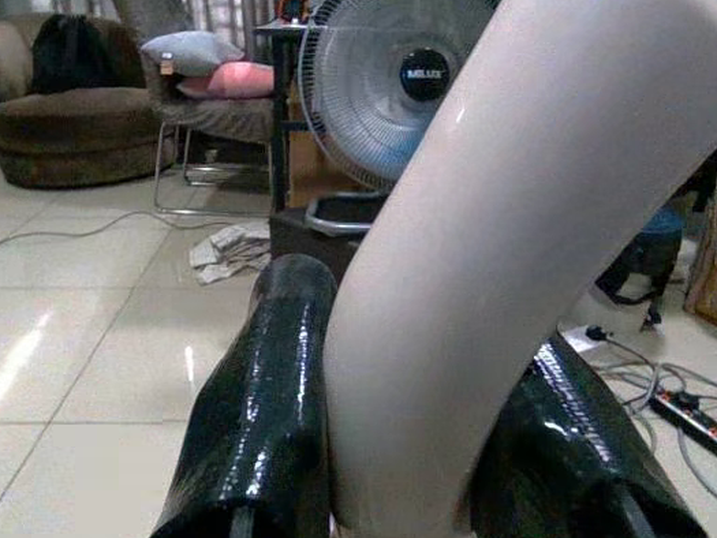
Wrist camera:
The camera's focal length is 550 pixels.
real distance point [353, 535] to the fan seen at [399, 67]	97.1 centimetres
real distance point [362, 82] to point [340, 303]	95.7 centimetres
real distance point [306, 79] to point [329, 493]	97.3 centimetres
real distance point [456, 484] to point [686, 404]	116.4 centimetres
